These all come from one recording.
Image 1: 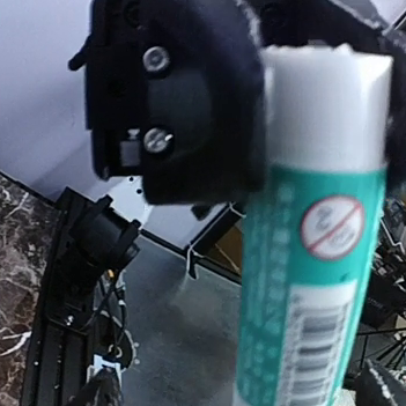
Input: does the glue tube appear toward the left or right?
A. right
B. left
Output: A
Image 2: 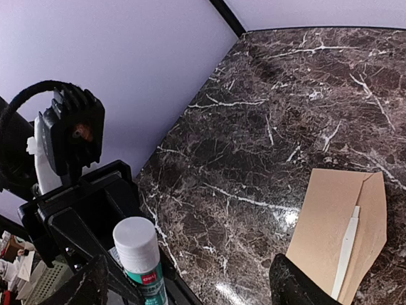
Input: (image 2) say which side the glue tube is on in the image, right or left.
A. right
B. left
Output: B
